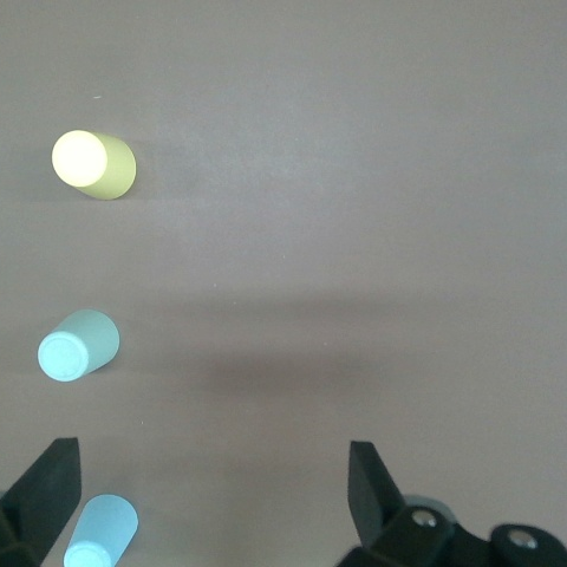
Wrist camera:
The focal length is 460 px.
Is 50 centimetres more than the distance from the fingertips to the light blue cup at column 85, row 341?
=> Yes
